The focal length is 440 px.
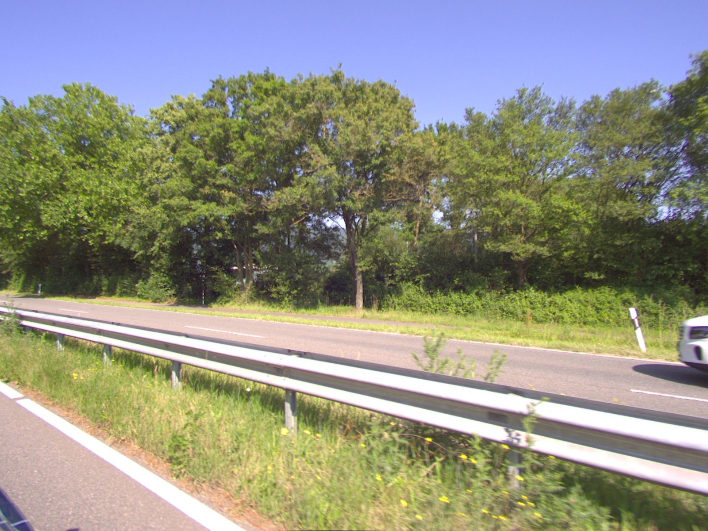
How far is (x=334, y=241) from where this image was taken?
2248 cm

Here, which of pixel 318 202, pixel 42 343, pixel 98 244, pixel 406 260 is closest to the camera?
pixel 42 343

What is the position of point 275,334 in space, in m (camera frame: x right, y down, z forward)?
(-2.37, 2.01, 13.12)

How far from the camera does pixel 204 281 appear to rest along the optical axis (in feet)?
109

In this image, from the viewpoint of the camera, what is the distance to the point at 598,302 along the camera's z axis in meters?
21.4

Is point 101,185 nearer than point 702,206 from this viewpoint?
No

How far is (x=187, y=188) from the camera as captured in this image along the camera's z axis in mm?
22963

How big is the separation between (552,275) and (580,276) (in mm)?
1311

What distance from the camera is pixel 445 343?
470 inches

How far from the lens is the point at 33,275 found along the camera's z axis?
49.4 m

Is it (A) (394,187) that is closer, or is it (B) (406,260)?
(A) (394,187)

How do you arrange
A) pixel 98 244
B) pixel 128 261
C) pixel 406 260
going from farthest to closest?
1. pixel 98 244
2. pixel 128 261
3. pixel 406 260

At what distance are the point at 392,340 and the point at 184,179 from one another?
18961 mm

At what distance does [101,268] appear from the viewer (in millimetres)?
38546

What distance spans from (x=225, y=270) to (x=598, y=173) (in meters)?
24.4

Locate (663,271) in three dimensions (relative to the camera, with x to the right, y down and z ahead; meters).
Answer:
(13.80, 0.27, 20.42)

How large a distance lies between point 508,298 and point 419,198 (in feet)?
23.3

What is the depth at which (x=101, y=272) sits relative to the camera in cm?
3817

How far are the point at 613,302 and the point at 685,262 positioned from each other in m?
3.26

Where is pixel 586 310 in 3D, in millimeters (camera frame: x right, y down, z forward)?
(10863, 2061, 21224)

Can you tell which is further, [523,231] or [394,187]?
[523,231]

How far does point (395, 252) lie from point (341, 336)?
17810 mm

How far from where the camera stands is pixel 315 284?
22.3m
